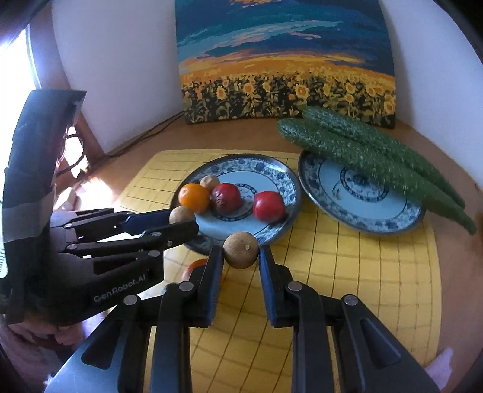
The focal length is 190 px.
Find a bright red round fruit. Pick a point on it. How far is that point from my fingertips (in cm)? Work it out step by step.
Where the fingertips would meet: pixel (243, 254), depth ≈ 12.9 cm
Bright red round fruit: pixel (269, 208), depth ≈ 16.0 cm
Forward = object depth − fingertip depth = 16.0 − 12.9 = 3.1 cm
Right of the fingertips ≈ 2.2 cm
Down from the fingertips ≈ -3.2 cm
Distance = √(forward² + right² + down²) = √(3.1² + 2.2² + (-3.2)²) = 5.0 cm
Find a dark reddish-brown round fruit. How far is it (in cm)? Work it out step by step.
Location: (225, 195)
Edge pixels: (219, 184), (233, 211)
Size in the image = √((233 − 219)² + (211 − 184)²) = 30 px
Real size ≈ 3.0 cm
Distance = focal length × real size ÷ size in the image = 190 × 3.0 ÷ 30 = 19.0 cm
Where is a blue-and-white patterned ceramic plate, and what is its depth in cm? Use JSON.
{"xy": [255, 173], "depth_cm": 22.9}
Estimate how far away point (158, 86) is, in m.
0.397
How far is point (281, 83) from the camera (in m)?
0.307
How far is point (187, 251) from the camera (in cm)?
17.7
